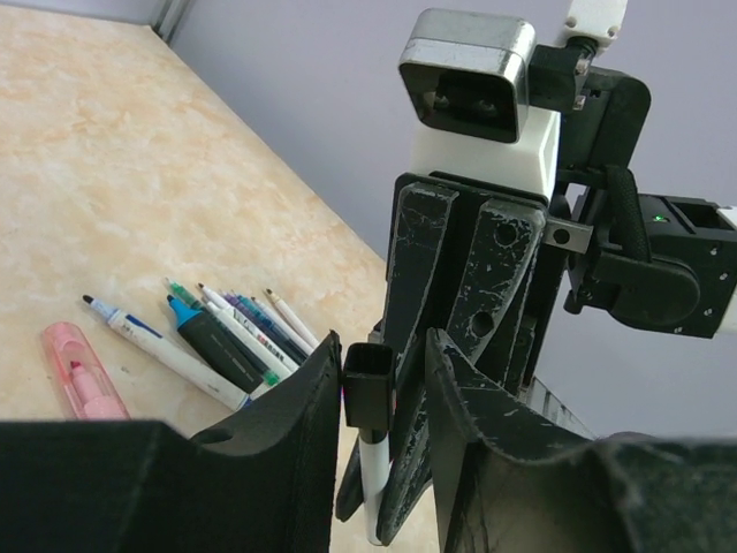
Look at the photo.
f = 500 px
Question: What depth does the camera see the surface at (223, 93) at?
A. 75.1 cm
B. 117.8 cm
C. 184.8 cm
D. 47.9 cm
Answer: A. 75.1 cm

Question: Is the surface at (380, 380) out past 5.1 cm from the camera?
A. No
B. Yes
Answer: B. Yes

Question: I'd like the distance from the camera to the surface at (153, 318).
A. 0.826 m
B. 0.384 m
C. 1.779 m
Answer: B. 0.384 m

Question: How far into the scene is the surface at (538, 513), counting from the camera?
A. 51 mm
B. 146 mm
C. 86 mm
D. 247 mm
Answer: A. 51 mm

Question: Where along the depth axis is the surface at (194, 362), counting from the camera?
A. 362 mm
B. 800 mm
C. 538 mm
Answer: A. 362 mm

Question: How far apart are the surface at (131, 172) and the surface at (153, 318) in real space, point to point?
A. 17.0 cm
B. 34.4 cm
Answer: A. 17.0 cm

